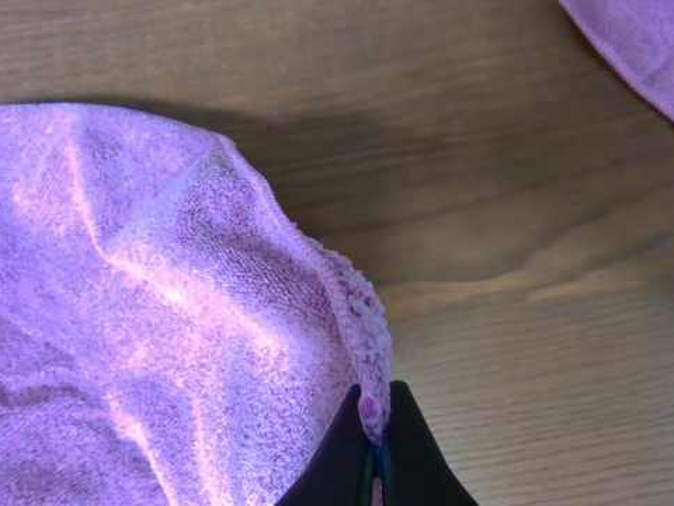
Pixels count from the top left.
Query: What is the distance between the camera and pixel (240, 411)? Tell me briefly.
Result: The range from the camera to pixel (240, 411) is 7.4 inches.
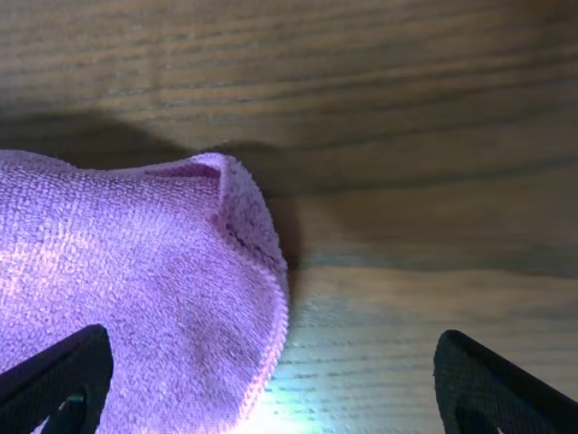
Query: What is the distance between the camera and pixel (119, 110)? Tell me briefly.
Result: The range from the camera to pixel (119, 110) is 5.9 inches.
